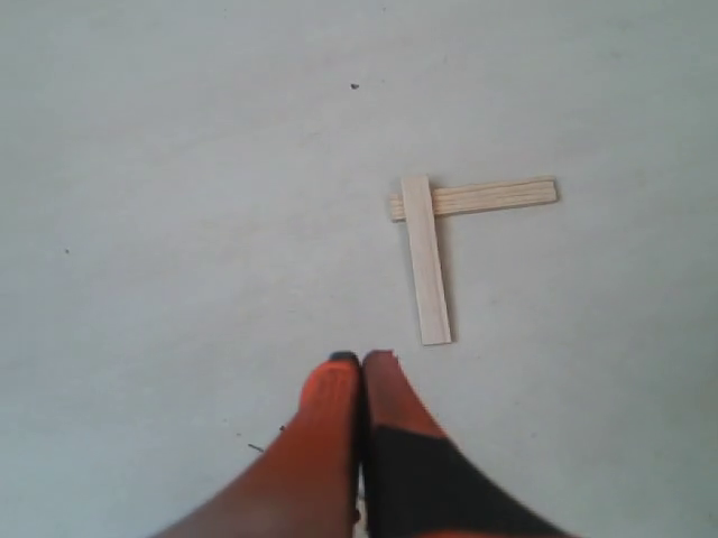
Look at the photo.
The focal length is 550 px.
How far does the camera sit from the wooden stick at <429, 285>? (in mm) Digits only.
353
